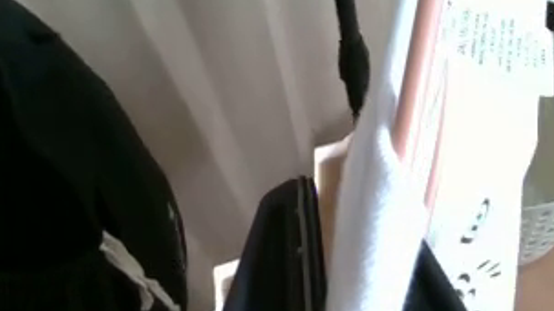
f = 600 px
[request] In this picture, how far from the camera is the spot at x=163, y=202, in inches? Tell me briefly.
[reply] Somewhere near 26.9 inches.
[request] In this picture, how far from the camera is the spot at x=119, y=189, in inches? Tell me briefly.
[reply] Somewhere near 22.2 inches.
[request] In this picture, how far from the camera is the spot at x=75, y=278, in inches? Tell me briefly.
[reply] Somewhere near 14.2 inches.
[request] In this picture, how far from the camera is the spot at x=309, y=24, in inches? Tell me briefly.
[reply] Somewhere near 41.9 inches.
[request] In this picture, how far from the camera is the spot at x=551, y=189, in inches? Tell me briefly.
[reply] Somewhere near 48.2 inches.
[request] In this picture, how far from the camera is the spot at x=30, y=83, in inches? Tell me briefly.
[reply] Somewhere near 17.0 inches.
